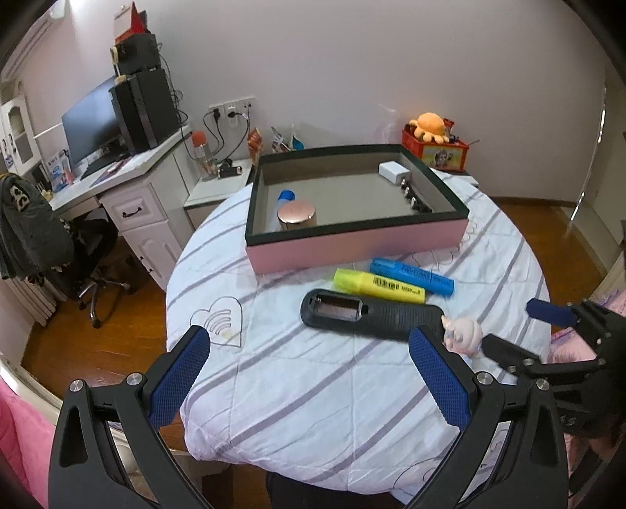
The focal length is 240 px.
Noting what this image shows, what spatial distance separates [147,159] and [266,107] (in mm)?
642

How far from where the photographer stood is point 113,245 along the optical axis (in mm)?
1114

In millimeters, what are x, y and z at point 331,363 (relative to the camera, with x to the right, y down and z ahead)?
(22, 96, 204)

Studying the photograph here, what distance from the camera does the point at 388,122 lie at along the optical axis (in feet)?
3.325

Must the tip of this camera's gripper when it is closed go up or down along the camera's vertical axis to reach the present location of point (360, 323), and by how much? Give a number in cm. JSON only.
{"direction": "down", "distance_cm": 2.8}

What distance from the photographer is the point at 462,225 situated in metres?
0.265

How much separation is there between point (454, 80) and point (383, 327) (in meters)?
1.448

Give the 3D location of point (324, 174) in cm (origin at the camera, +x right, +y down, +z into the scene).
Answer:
(3.3, -15.8, 43.9)

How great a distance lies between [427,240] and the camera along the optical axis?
27.7 centimetres

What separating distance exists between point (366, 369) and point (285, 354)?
76mm

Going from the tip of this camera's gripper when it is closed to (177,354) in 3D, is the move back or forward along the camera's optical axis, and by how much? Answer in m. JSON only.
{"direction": "back", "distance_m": 0.049}

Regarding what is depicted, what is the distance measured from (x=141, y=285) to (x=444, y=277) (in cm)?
156.2

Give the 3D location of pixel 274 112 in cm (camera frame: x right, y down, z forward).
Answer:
(-16.7, -73.5, 105.6)

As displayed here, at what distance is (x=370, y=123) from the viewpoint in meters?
1.100

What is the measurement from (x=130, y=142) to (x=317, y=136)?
0.930 meters

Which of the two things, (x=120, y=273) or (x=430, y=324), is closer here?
(x=430, y=324)

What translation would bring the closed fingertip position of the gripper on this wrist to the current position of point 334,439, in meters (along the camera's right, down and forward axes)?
(0.023, 0.113, 0.024)

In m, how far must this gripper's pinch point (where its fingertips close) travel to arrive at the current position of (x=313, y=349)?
0.100

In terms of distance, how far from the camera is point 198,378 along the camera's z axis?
20.0 cm

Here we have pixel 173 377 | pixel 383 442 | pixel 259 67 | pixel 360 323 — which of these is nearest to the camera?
pixel 173 377

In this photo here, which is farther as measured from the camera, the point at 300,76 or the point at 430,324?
the point at 300,76

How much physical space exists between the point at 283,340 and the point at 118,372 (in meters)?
1.246

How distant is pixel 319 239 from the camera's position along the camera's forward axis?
0.261 m

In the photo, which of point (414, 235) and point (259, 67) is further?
point (259, 67)

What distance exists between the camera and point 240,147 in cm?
116.5

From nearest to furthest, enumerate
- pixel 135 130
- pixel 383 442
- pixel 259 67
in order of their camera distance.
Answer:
pixel 383 442, pixel 135 130, pixel 259 67

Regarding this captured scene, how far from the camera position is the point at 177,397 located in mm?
71
